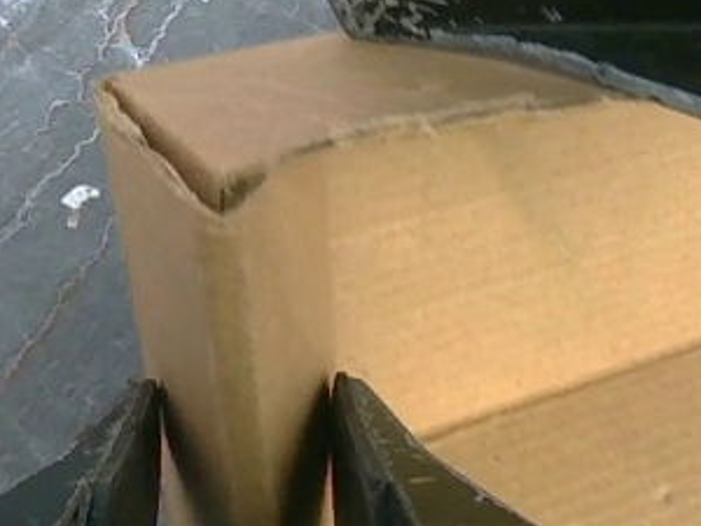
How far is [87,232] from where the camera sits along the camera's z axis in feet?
0.631

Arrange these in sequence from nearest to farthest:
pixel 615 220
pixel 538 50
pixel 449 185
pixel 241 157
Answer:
pixel 241 157, pixel 538 50, pixel 449 185, pixel 615 220

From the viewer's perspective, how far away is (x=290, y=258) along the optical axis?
0.116 meters

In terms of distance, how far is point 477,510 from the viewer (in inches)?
3.68

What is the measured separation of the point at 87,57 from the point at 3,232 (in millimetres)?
48

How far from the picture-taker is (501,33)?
0.125 meters

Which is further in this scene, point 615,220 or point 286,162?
point 615,220

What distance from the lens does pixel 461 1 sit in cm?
12.3

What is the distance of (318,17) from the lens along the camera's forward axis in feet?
0.762

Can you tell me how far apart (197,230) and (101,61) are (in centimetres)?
12.5

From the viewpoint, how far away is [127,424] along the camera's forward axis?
12.0 cm

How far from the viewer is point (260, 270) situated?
108mm

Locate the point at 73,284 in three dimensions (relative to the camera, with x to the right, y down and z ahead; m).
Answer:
(-0.058, 0.004, 0.187)

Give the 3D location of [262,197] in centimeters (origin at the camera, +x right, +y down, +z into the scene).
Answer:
(-1.0, -0.7, 10.2)

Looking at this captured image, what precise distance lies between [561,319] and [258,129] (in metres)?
0.096

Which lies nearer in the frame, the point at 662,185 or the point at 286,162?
the point at 286,162

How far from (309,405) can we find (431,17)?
5.7cm
